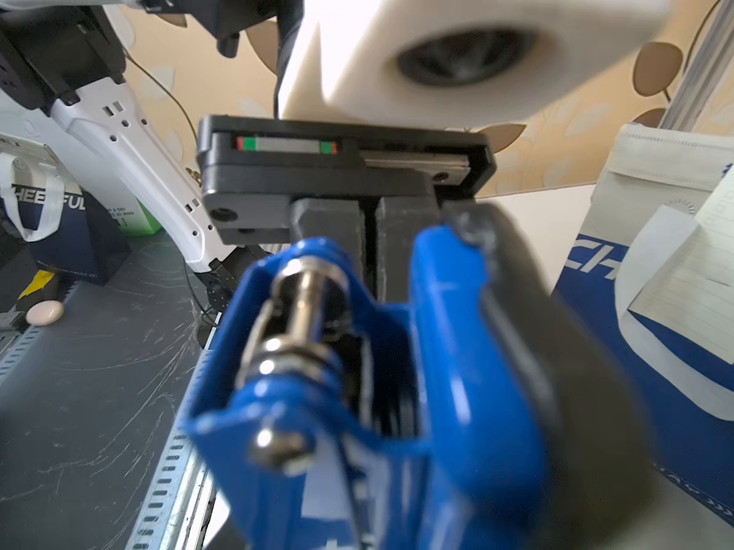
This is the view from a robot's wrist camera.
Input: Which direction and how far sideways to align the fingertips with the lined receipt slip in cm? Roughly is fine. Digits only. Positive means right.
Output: 28
